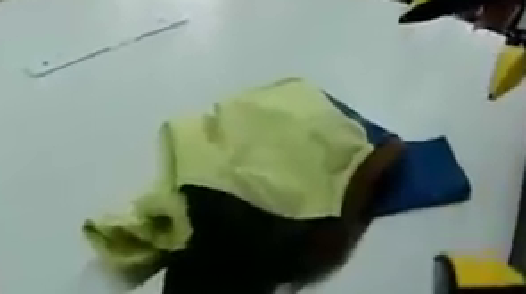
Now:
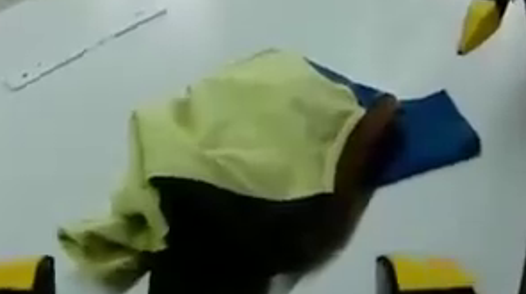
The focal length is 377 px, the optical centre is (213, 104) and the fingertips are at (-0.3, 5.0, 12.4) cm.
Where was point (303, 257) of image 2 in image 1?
[306, 271]
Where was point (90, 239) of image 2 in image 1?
[116, 233]
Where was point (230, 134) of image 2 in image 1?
[256, 154]
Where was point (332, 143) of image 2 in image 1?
[342, 173]
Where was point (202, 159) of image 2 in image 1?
[230, 174]
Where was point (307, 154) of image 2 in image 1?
[321, 180]
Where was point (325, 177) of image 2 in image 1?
[334, 202]
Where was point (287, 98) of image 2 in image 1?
[308, 128]
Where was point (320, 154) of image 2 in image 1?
[331, 181]
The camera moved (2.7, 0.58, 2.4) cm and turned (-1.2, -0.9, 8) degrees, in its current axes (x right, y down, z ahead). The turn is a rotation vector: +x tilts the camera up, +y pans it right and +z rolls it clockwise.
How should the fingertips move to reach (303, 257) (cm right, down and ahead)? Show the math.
Same point in image 1: (306, 271)
Lens distortion: too large to triangulate
Depth ≈ 21.4 cm
Right of the camera ≈ 5.6 cm
Down from the camera ≈ 9.4 cm
Offset = (right, down, depth) − fingertips = (5.6, 9.4, 21.4) − (-0.3, 5.0, 12.4) = (5.9, 4.4, 9.0) cm
Would closing now pinch that exact spot? no
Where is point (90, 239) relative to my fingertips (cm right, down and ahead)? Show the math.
Same point in image 1: (116, 233)
Lens distortion: too large to triangulate
Depth ≈ 21.9 cm
Right of the camera ≈ -7.8 cm
Down from the camera ≈ 8.6 cm
Offset = (right, down, depth) − fingertips = (-7.8, 8.6, 21.9) − (-0.3, 5.0, 12.4) = (-7.5, 3.6, 9.5) cm
Would closing now pinch that exact spot? no
